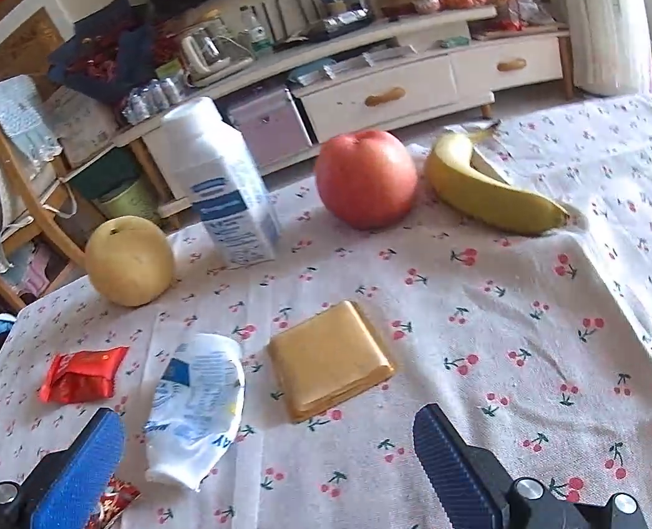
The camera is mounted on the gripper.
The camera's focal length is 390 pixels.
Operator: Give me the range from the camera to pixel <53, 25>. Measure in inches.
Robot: 41.0
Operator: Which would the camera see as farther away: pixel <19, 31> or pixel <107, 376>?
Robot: pixel <19, 31>
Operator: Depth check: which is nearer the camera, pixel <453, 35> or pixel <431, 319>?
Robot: pixel <431, 319>
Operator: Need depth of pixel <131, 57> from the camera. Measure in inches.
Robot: 42.1
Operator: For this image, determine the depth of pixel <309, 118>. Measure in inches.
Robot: 48.6
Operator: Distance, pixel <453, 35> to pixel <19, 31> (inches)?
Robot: 67.3
